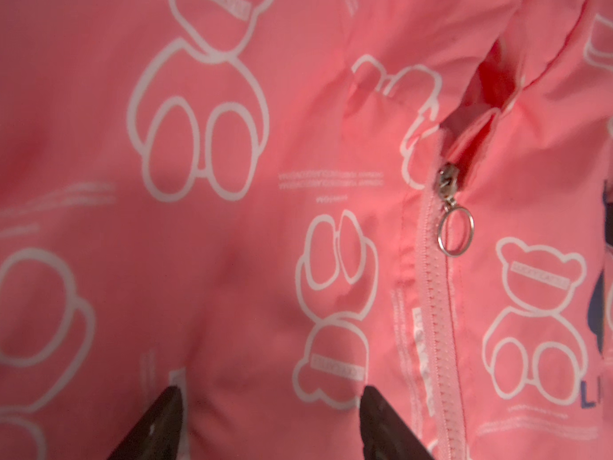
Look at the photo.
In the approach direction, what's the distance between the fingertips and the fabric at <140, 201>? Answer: Something like 20 mm.
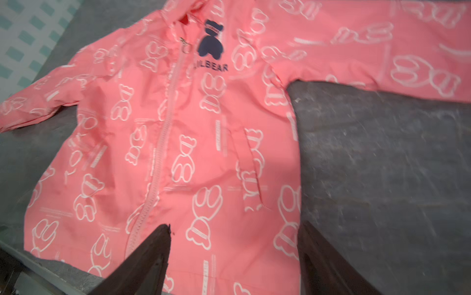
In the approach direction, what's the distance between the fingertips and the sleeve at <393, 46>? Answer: Something like 198 mm.
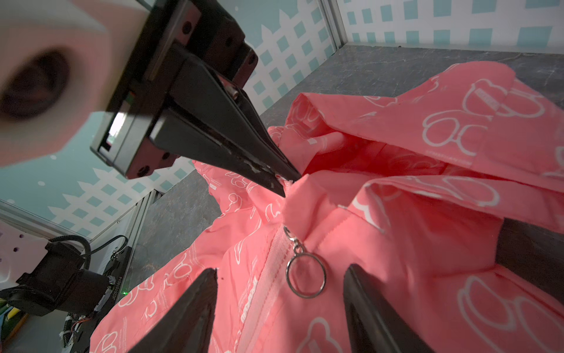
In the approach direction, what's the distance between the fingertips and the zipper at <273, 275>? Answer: Something like 20 mm.
